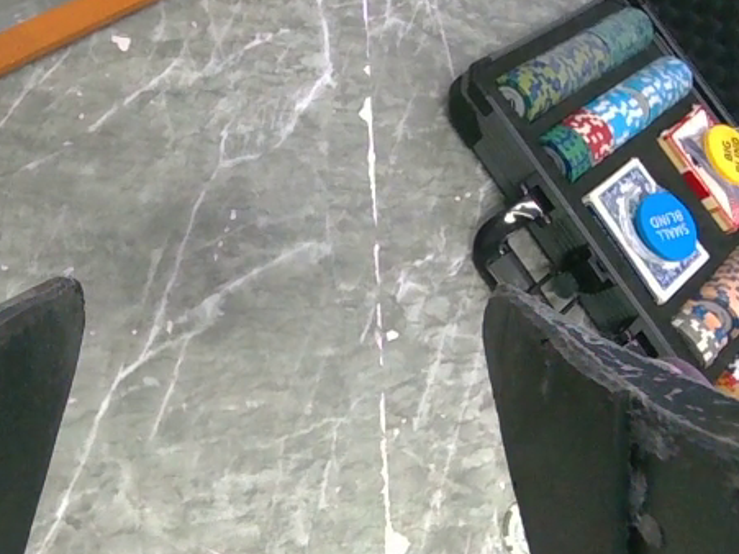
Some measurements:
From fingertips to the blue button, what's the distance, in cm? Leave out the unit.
42
